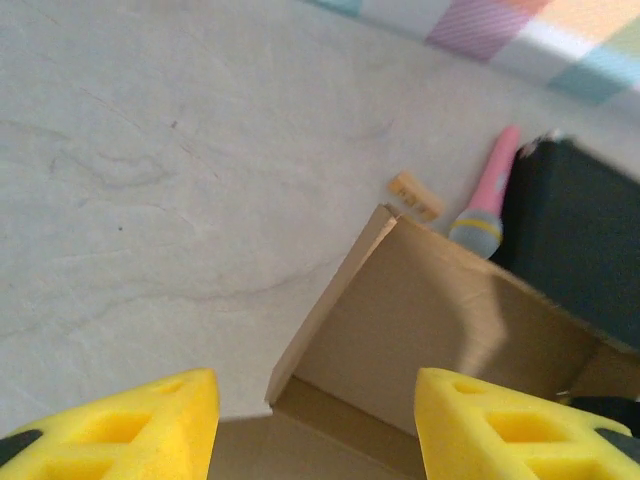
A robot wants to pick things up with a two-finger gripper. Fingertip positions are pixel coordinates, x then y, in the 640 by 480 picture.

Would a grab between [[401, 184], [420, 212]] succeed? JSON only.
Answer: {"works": false, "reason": "too_narrow"}

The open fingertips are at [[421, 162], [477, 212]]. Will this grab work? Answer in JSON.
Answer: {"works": false, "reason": "misses"}

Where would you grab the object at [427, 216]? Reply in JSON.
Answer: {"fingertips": [[389, 164], [434, 234]]}

